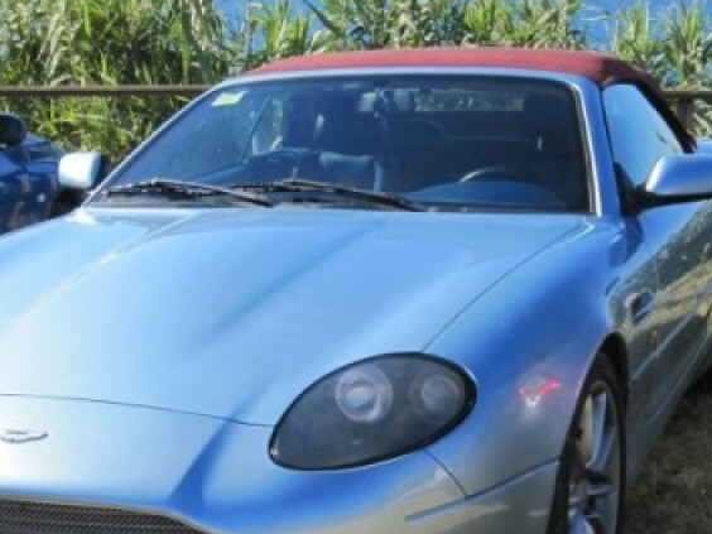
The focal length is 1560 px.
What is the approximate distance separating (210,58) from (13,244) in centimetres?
672

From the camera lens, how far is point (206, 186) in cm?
443

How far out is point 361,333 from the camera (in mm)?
3265

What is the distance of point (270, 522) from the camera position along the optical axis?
284 cm

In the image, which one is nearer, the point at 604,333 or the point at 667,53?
the point at 604,333

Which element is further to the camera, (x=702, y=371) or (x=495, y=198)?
(x=702, y=371)

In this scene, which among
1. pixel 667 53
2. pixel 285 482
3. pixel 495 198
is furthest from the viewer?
pixel 667 53

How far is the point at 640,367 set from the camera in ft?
13.2

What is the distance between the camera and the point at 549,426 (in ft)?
10.6

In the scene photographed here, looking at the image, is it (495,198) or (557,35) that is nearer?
(495,198)

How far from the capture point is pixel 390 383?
3.09 meters

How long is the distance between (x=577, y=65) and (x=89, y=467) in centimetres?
242

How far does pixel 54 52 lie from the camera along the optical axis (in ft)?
34.7

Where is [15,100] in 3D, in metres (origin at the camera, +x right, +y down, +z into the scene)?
(-2.23, -1.09, 10.28)

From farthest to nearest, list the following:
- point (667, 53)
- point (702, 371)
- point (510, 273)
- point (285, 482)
point (667, 53) → point (702, 371) → point (510, 273) → point (285, 482)

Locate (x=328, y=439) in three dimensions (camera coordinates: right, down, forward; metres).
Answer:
(-0.05, 0.33, 2.98)

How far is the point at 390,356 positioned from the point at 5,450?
0.79 meters

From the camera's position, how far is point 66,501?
288 centimetres

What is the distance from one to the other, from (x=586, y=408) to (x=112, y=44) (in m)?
7.69

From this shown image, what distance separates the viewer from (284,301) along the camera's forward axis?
3451 millimetres

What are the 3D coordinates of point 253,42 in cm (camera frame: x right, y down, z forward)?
(-70, -152, 1075)

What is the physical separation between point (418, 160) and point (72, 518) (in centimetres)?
179

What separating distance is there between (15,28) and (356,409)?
325 inches
